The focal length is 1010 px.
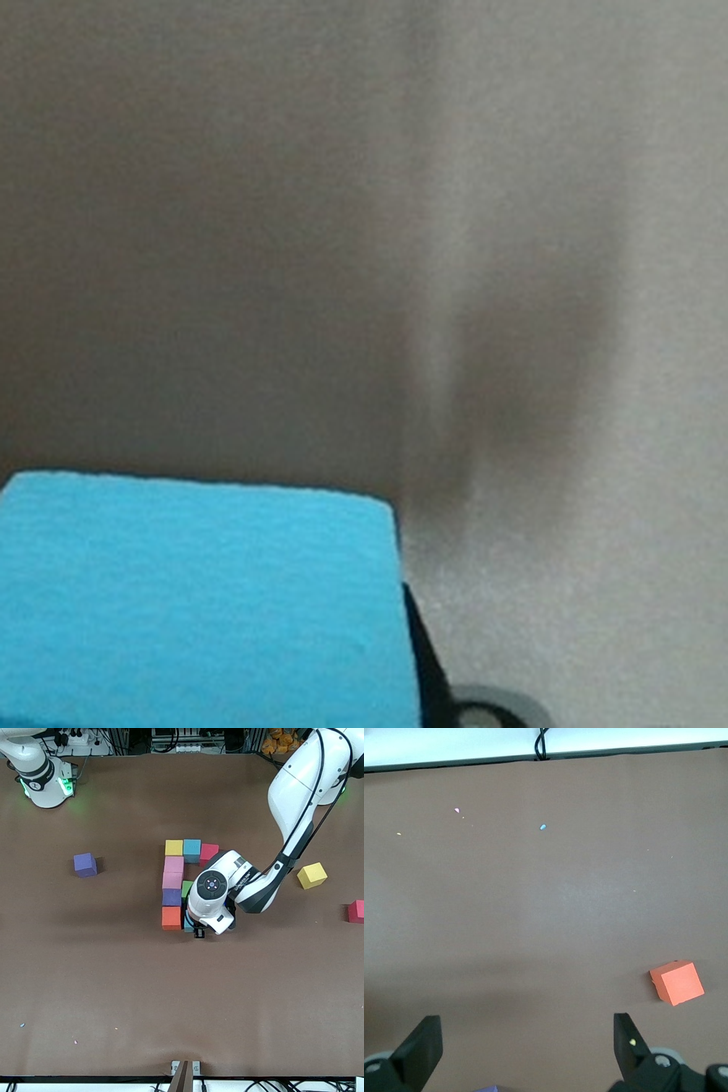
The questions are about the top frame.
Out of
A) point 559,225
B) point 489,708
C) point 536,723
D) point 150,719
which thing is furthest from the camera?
point 536,723

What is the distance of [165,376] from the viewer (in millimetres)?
151

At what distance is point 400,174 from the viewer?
143mm

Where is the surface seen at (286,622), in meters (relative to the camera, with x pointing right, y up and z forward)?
(-0.009, -0.029, 0.118)

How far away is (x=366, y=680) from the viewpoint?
4.33 inches

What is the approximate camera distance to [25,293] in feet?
0.480

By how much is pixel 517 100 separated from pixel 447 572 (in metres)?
0.073

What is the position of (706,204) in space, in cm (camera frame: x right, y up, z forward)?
(4.8, 2.3, 14.7)

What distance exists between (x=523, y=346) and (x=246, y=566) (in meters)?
0.053

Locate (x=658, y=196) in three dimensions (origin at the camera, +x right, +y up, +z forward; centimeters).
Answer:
(4.1, 2.4, 14.6)

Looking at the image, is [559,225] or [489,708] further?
[559,225]

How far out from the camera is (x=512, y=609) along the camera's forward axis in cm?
16.5

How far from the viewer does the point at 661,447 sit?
0.517 ft

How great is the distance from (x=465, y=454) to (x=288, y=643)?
52mm

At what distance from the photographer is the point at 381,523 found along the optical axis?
148mm

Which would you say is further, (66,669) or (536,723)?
(536,723)

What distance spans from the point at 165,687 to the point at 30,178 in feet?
0.249

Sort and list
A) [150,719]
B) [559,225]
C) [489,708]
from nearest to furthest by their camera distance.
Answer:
[150,719] < [489,708] < [559,225]

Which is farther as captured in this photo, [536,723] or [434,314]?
[536,723]

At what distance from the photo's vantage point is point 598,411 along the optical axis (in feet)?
0.510

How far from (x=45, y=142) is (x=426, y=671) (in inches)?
3.50

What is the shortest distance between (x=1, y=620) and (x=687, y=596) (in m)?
0.105

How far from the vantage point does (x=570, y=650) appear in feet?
0.550
